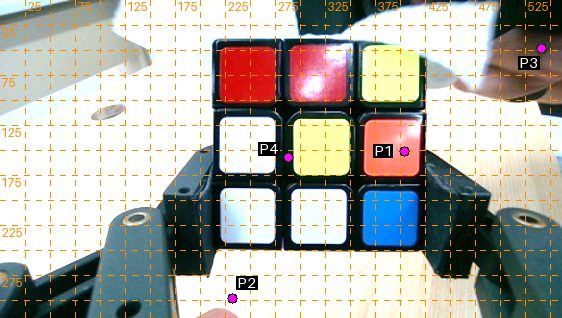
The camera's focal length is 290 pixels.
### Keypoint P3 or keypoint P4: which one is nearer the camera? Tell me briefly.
Keypoint P4, I think.

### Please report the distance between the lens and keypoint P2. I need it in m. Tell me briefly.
Roughly 0.18 metres from the viewpoint.

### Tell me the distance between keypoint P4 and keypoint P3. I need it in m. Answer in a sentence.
It's about 0.12 metres.

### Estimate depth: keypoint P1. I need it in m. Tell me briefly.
Estimated at 0.08 metres.

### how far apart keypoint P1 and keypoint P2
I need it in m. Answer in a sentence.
My estimate is 0.15 metres.

